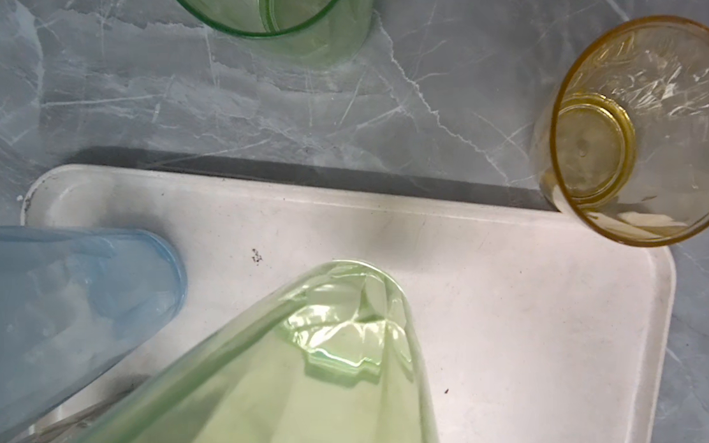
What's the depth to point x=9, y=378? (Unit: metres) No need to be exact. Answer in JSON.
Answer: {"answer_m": 0.16}
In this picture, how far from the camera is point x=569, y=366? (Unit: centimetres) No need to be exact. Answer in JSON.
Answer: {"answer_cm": 25}
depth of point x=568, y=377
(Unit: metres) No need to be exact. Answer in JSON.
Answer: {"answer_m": 0.25}
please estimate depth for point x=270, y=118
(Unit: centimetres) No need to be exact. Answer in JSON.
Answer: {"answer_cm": 27}
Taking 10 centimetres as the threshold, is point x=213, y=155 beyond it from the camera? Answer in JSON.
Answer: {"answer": true}
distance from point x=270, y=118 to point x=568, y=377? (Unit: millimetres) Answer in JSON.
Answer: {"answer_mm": 236}
